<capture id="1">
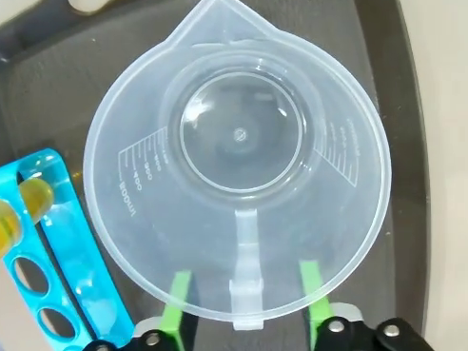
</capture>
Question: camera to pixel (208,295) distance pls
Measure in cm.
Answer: 11.7

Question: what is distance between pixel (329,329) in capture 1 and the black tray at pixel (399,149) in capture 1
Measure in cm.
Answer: 14.3

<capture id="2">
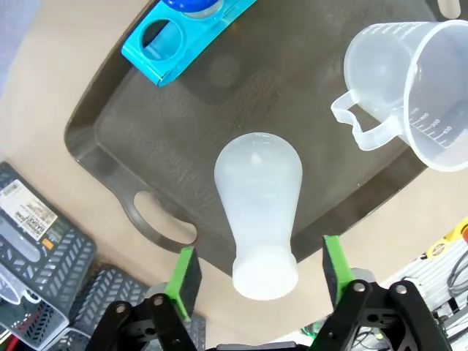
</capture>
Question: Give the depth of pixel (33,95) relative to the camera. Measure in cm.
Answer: 23.3

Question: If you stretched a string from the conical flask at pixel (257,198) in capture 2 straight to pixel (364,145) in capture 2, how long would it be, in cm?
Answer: 7.9

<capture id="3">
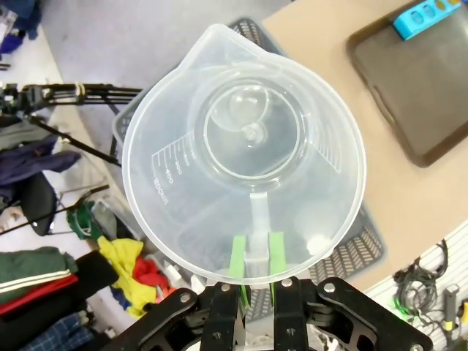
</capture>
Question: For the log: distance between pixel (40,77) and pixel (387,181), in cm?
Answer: 245.0

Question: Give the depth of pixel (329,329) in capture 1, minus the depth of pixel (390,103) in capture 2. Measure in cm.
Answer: -3.5

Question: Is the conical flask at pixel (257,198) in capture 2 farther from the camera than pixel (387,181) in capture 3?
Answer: nope

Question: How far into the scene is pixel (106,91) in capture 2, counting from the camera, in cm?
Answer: 22.0

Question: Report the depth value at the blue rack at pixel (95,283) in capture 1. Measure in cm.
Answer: 22.7

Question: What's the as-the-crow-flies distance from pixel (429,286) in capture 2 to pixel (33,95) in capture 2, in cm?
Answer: 96.4

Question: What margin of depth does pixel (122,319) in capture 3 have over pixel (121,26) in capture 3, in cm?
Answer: 50.8

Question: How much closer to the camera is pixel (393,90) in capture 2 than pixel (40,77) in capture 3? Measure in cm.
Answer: 156.7

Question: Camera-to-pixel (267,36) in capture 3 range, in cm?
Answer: 34.8

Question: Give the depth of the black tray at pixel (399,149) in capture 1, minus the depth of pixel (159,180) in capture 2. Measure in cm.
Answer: -7.7

